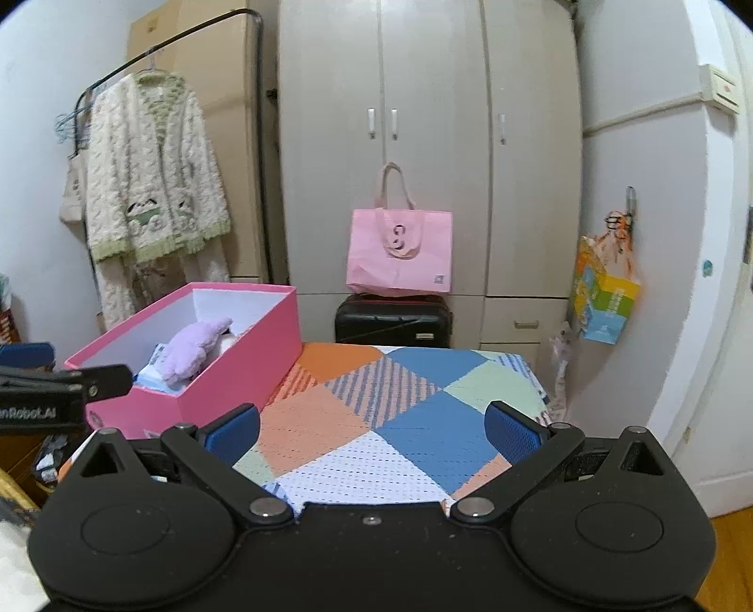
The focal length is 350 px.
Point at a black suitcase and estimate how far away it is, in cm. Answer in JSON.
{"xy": [364, 319], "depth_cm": 105.1}
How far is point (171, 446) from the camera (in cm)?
7.3
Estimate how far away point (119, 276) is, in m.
0.897
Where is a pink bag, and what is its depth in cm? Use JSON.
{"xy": [401, 251], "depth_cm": 105.7}
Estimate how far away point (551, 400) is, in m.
1.197
